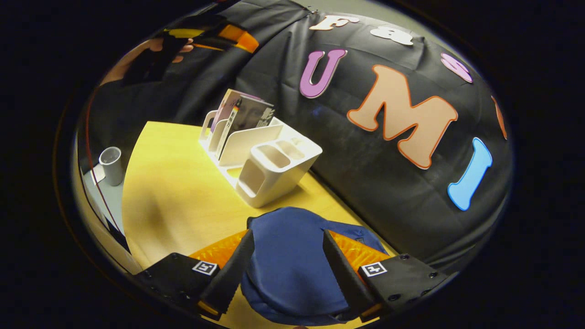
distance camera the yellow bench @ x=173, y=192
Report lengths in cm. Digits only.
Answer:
25.1
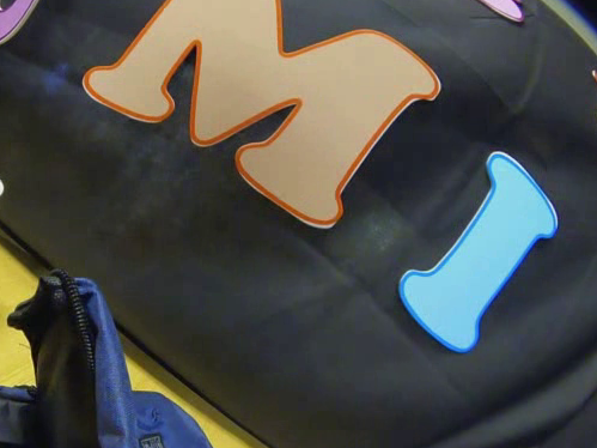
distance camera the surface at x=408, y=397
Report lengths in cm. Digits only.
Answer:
52.5
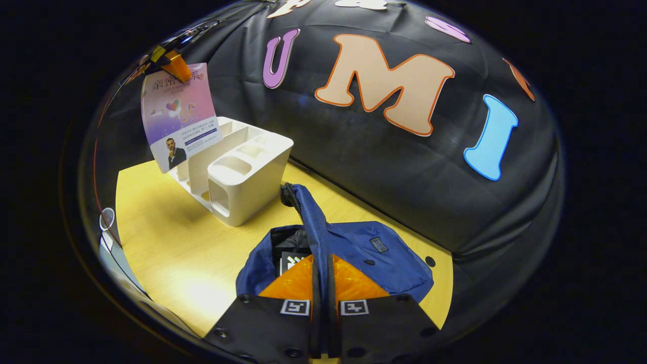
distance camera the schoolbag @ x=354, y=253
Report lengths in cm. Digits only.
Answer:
34.3
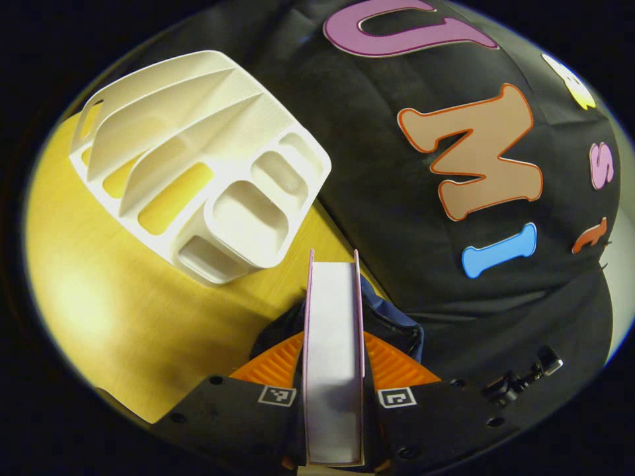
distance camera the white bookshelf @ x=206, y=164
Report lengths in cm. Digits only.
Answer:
32.3
